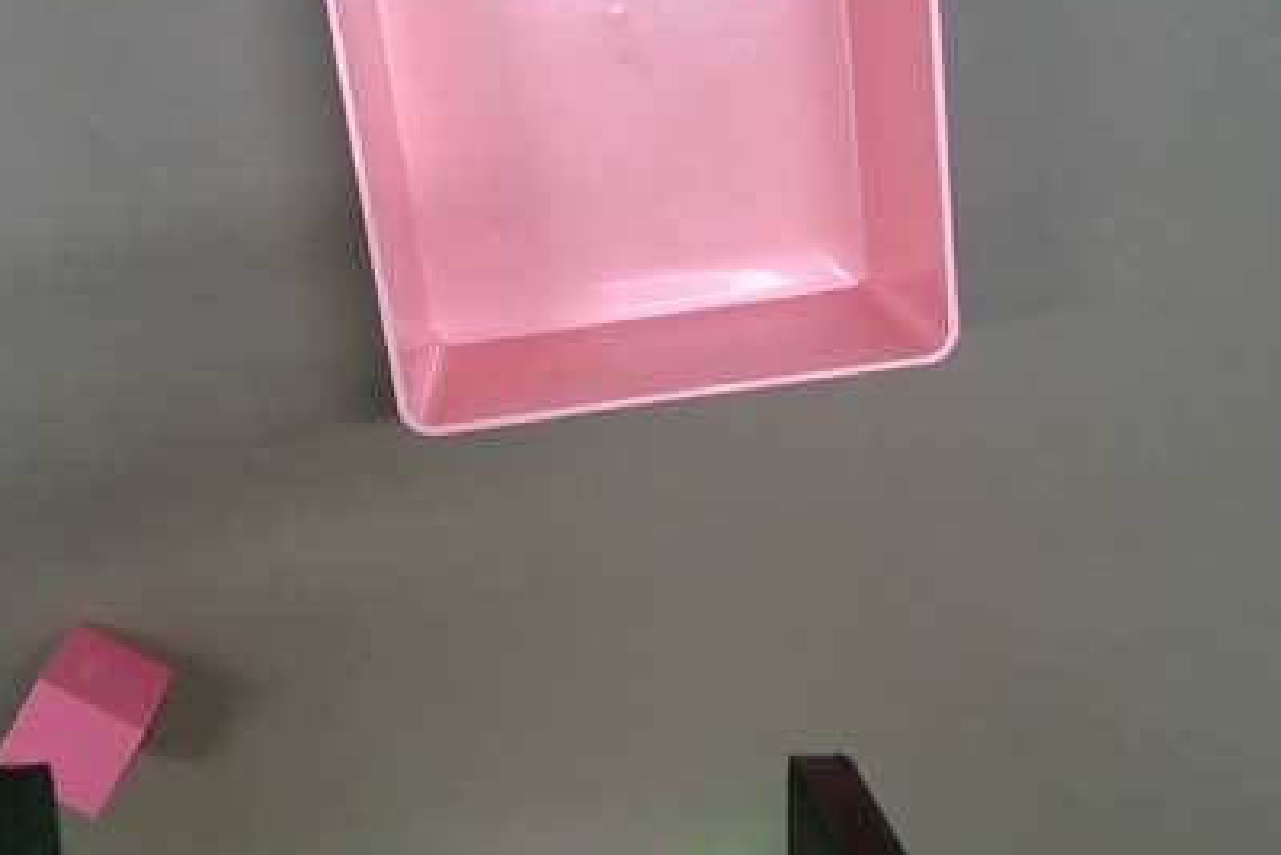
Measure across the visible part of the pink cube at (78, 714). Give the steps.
Real size ~ 5.9 cm
Edges: (32, 689), (136, 746)
Size in the image = sqrt((136 - 32)**2 + (746 - 689)**2) = 119 px
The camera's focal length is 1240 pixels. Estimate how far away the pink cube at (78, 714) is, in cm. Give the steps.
Distance = focal length * real size / size in the image = 1240 * 5.9 / 119 = 61.5 cm
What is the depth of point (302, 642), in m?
0.673
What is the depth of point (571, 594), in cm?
66.5
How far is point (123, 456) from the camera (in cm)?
64.3
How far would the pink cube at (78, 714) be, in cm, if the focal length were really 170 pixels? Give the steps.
Distance = focal length * real size / size in the image = 170 * 5.9 / 119 = 8.4 cm
